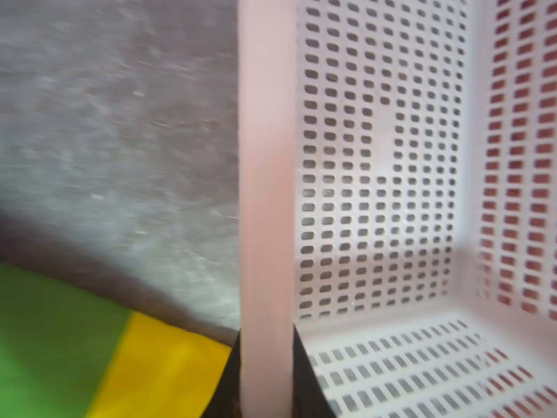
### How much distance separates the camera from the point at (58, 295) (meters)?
0.119 meters

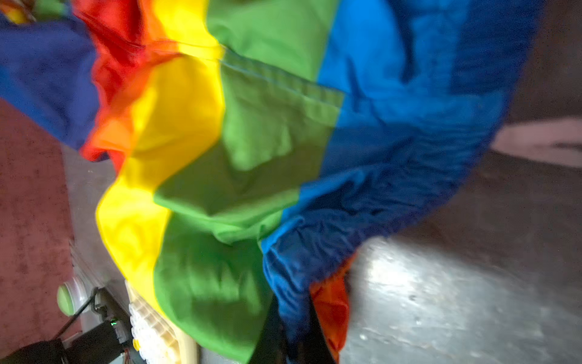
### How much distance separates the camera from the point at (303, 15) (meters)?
0.087 meters

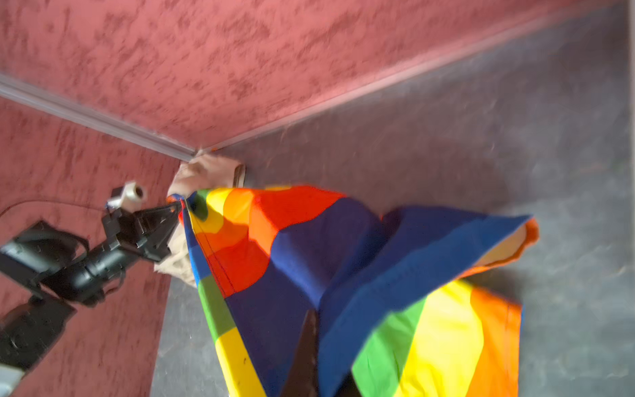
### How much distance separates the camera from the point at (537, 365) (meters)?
0.244 meters

